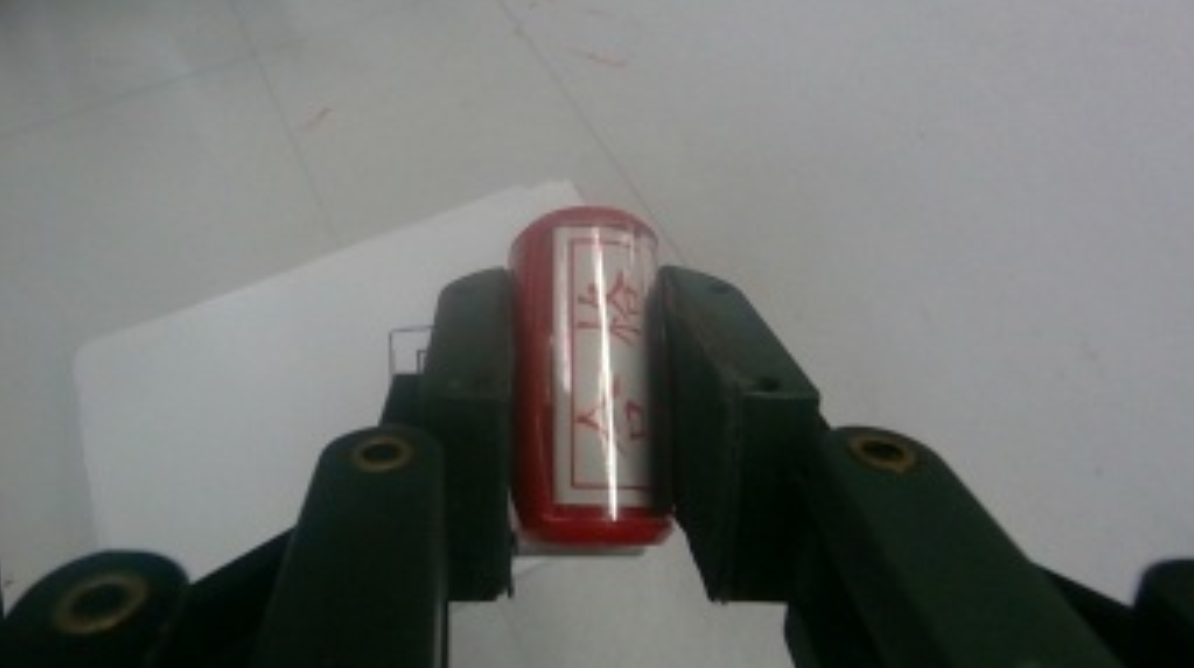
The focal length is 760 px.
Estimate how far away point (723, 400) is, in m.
0.075
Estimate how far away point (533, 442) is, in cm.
8.9
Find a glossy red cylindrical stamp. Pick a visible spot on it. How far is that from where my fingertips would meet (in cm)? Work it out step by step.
Where the fingertips would meet: pixel (577, 333), depth ≈ 11.2 cm
Glossy red cylindrical stamp: pixel (582, 260), depth ≈ 9.7 cm
Forward = object depth - fingertip depth = 9.7 - 11.2 = -1.5 cm
Right of the fingertips ≈ 0.0 cm
Down from the fingertips ≈ -1.0 cm
Distance = √(forward² + right² + down²) = √((-1.5)² + 0.0² + (-1.0)²) = 1.8 cm
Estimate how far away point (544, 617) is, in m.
0.179
